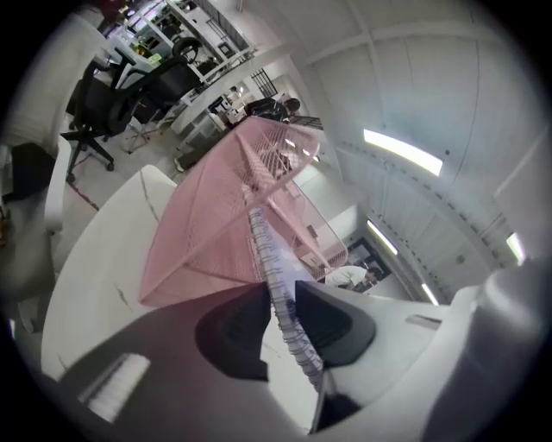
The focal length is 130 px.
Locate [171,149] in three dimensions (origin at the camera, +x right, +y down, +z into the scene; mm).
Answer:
(-1669, -1097, 1540)

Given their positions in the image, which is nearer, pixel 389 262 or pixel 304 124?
pixel 389 262

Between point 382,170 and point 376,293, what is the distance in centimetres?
401.6

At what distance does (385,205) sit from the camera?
2.71m

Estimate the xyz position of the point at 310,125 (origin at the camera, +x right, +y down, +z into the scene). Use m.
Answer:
(1.322, -3.874, 4.571)

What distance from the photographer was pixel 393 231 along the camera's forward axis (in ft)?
9.40

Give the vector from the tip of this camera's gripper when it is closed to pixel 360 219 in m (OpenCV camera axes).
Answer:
(2.583, -0.069, 3.649)

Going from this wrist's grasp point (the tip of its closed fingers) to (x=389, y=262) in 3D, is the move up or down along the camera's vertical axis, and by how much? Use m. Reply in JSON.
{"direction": "down", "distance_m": 1.373}

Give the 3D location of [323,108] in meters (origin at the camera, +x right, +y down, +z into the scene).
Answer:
(0.957, -2.417, 2.221)

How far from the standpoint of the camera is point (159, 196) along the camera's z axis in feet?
0.83

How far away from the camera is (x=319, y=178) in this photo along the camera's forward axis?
13.806 feet

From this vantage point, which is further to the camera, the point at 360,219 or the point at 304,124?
the point at 304,124

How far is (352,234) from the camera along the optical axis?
13.823ft

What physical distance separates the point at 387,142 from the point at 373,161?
3.138ft

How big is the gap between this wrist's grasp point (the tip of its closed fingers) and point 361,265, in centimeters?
544.4

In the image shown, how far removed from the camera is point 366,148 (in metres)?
2.16

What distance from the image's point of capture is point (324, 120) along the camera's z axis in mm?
2422

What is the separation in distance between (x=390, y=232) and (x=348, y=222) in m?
1.25

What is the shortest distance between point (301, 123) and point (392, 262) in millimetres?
6663

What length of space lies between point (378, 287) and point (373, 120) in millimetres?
4806

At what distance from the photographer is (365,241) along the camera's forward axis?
4572mm

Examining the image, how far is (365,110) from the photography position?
60.47 inches

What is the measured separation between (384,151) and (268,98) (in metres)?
2.09
